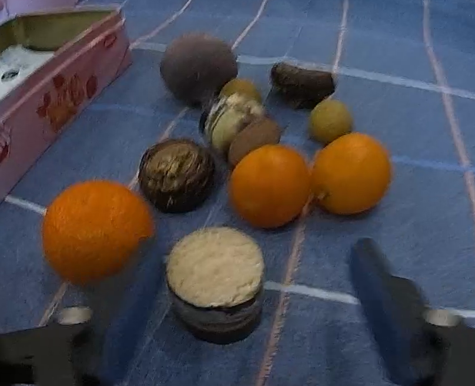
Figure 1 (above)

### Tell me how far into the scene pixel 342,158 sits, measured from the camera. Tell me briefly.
About 15.1 cm.

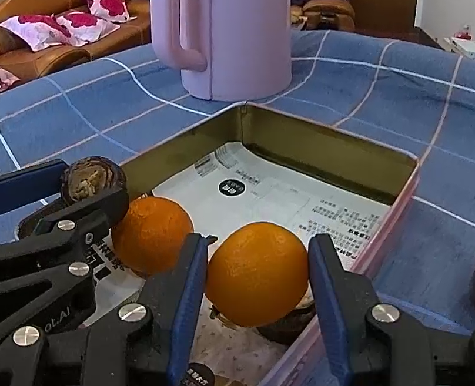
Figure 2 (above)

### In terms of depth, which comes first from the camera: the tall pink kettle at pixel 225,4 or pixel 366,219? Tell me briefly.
Pixel 366,219, I think.

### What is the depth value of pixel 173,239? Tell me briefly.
It's about 18.8 cm away.

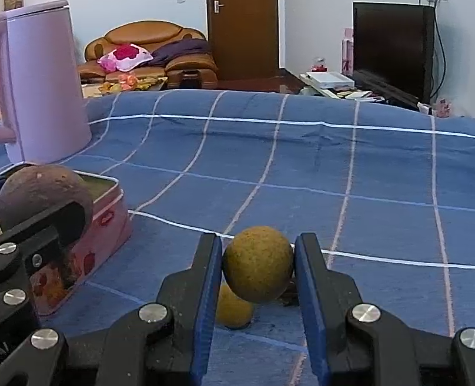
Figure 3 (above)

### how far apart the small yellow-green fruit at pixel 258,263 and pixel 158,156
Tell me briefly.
roughly 33.9 cm

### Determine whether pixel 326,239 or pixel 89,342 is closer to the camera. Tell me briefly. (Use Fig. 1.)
Pixel 89,342 sits closer.

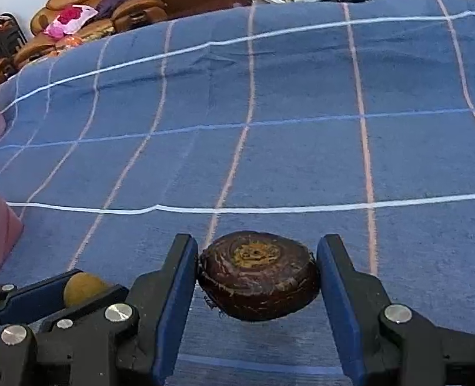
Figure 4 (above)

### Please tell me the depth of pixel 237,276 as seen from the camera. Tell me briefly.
Maybe 11.2 cm.

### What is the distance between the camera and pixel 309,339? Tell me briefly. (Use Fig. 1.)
12.4 cm or so.

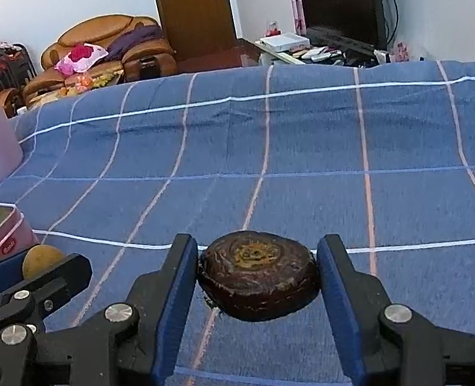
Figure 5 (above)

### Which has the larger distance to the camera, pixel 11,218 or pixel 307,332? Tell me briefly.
The more distant is pixel 11,218.

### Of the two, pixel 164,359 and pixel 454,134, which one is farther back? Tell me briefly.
Pixel 454,134 is the more distant one.

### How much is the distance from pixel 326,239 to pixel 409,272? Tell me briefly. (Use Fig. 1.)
I'd say 4.0 cm.

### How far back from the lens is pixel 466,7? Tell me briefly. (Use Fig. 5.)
About 95.4 cm from the camera.

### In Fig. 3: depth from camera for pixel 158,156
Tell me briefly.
Roughly 43.3 cm from the viewpoint.

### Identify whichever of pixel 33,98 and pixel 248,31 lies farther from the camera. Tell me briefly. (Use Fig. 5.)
That would be pixel 248,31.

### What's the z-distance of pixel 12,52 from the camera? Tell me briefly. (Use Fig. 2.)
It's about 185.3 cm away.

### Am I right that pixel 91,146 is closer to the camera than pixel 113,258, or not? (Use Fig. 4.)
No

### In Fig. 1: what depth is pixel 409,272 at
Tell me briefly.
I'd say 14.0 cm.

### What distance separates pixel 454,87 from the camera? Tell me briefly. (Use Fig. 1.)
24.2 cm, roughly.

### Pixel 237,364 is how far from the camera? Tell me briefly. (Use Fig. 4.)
Roughly 14.5 cm.

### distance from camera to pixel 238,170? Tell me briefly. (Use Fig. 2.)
I'd estimate 27.8 cm.

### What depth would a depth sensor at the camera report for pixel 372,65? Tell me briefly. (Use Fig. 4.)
Pixel 372,65 sits about 26.1 cm away.

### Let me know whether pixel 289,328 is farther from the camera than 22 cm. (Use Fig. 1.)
No

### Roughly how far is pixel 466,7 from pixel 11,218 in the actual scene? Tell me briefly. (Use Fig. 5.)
Close to 137.5 cm.

